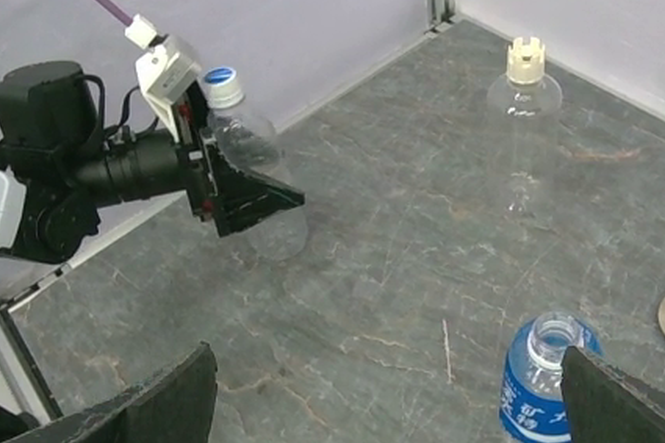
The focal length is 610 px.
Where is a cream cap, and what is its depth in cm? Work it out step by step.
Position in the image: (526, 54)
Opposite edges: (525, 38), (525, 85)
Size in the image = 85 - 38 = 47 px
True size ≈ 3.9 cm
Distance = focal length · true size / size in the image = 610 · 3.9 / 47 = 50.6 cm
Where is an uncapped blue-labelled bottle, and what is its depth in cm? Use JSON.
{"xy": [540, 387], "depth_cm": 35.1}
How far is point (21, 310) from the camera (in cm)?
66.5
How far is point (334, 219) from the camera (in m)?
0.687
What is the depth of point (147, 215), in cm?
72.8
